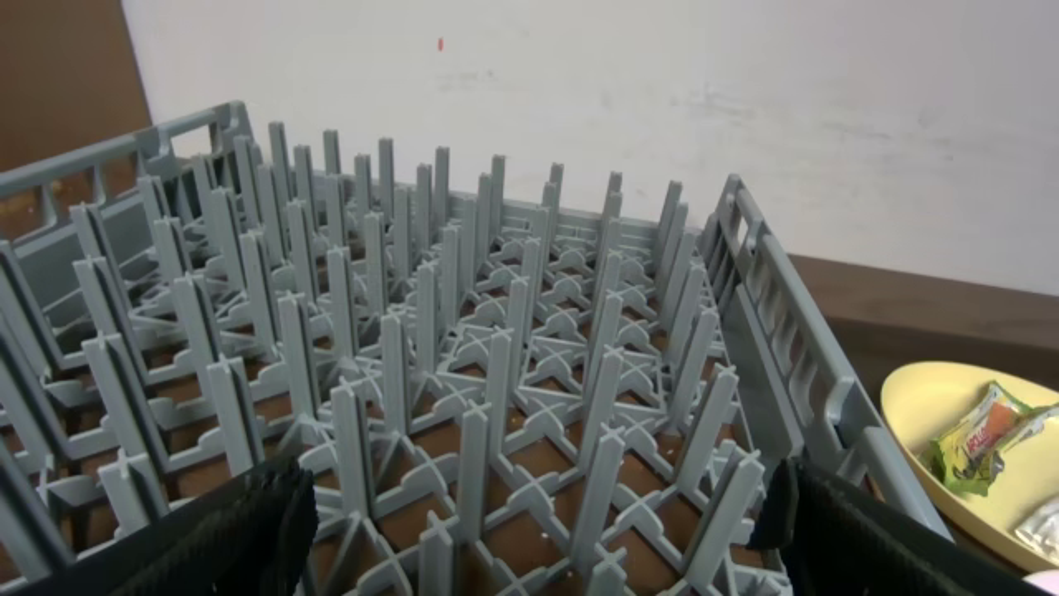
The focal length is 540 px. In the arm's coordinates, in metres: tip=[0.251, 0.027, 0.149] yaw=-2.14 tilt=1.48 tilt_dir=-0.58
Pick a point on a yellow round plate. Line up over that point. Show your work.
Yellow round plate: at (919, 406)
Going straight down, the gripper lands: below the image
Gap right in the image ≈ 0.290 m
Gap up in the image ≈ 0.219 m
Image right, in the arm's axes = (cos(yaw), sin(yaw)) = (cos(-2.14), sin(-2.14)) = (-0.539, -0.842)
Image up, in the arm's axes = (-sin(yaw), cos(yaw)) = (0.842, -0.539)
Move = gap right × image right + gap up × image up = 0.290 × (-0.539, -0.842) + 0.219 × (0.842, -0.539) = (0.028, -0.362) m
Target = tip + move = (0.251, 0.027) + (0.028, -0.362) = (0.279, -0.335) m
Length of the move = √(0.028² + (-0.362)²) = 0.363 m
Lined up already (within 0.02 m)? 0.363 ≥ 0.02, so no
